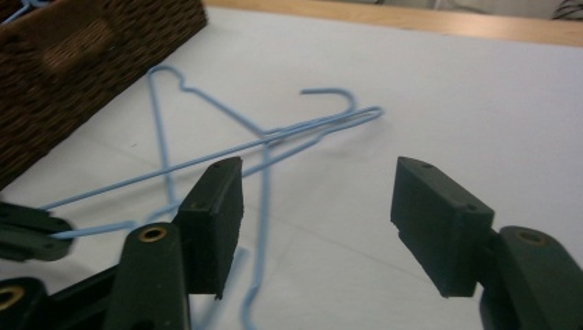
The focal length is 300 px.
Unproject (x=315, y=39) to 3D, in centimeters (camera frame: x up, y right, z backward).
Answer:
(16.4, 3.3, -38.5)

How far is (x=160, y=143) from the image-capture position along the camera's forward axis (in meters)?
0.303

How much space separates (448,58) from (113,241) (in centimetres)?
37.4

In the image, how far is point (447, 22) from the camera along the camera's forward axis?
0.394 m

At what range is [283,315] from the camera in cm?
18.9

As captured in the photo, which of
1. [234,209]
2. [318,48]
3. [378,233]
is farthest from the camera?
[318,48]

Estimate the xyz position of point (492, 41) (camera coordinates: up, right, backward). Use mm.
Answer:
(140, 229, -334)

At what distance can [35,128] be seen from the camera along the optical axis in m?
0.300

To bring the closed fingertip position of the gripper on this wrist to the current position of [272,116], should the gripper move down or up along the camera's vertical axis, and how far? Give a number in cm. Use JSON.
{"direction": "up", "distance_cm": 5.9}

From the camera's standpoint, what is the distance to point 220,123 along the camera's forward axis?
0.310 m

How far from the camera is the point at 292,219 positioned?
9.06 inches

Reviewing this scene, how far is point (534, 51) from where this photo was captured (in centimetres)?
31.2

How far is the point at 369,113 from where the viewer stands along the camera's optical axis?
0.290 meters

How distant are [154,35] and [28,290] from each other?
1.294ft

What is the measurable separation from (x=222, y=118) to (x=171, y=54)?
0.551ft

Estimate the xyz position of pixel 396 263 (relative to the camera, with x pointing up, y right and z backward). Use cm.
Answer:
(-6.5, 7.1, -19.9)

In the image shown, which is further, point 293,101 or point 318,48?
point 318,48

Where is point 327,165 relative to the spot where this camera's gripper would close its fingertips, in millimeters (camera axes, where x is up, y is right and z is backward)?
(8, 23, -145)

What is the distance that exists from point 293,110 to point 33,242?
0.228 meters

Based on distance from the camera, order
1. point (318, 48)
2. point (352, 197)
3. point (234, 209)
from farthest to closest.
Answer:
point (318, 48)
point (352, 197)
point (234, 209)

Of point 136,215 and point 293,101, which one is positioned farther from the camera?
point 293,101

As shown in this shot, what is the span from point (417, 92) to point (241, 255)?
0.751 ft

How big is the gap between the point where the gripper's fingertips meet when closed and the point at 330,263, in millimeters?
112

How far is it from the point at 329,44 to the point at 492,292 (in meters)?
0.356

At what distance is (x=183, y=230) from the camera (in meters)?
0.072

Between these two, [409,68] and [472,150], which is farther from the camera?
[409,68]

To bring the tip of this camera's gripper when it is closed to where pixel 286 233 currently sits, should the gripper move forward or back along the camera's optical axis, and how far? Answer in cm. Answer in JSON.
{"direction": "forward", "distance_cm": 11.1}
